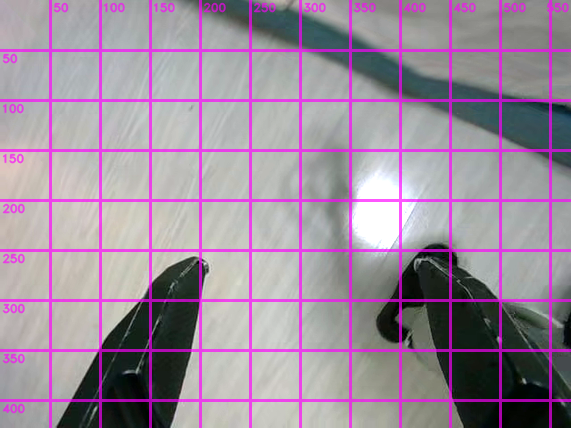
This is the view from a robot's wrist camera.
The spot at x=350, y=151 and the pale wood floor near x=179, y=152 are 12in apart.
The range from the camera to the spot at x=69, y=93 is 28in.
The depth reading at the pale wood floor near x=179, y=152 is 27in.
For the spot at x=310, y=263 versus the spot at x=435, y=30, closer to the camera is the spot at x=435, y=30.
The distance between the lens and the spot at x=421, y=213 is 24in.
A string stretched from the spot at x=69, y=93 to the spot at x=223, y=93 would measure 13in.
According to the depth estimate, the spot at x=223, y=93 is 26in from the camera.
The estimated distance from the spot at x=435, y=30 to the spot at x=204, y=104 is 18in.
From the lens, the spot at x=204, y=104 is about 26in away.
